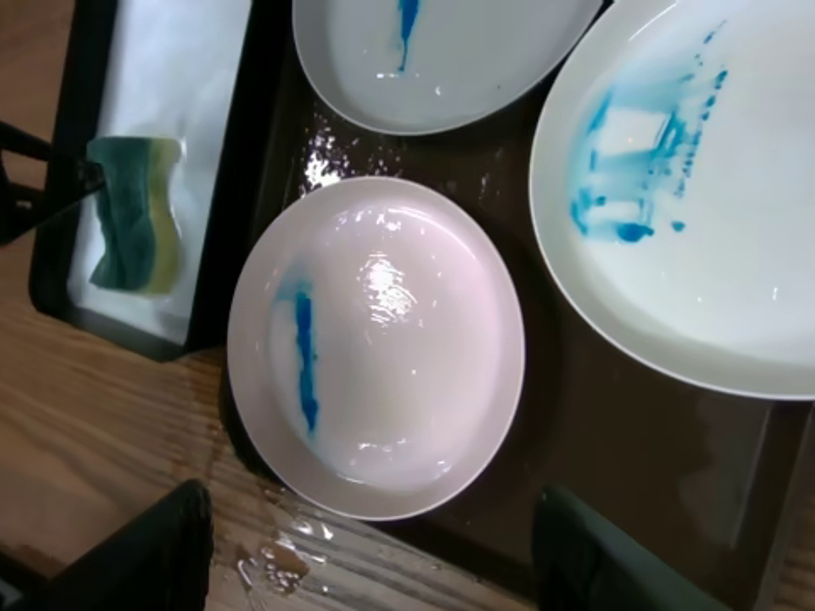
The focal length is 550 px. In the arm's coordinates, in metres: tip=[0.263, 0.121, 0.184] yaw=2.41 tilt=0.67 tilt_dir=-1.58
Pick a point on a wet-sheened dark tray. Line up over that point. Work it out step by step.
Wet-sheened dark tray: pixel (632, 443)
Spot straight below the gripper: (561, 397)
Error right in the image: about 0.031 m
Error up in the image: about -0.019 m
Image right, in the arm's axes = (cos(yaw), sin(yaw)) = (cos(2.41), sin(2.41)) = (-0.744, 0.668)
Image up, in the arm's axes = (-sin(yaw), cos(yaw)) = (-0.668, -0.744)
Move = error right * image right + error up * image up = 0.031 * (-0.744, 0.668) + (-0.019) * (-0.668, -0.744) = (-0.010, 0.035) m
Target = tip + move = (0.263, 0.121) + (-0.010, 0.035) = (0.253, 0.156) m
Distance to move = sqrt((-0.010)^2 + 0.035^2) = 0.036 m
Lined up before the move (within 0.02 m)? 0.036 >= 0.02, so no
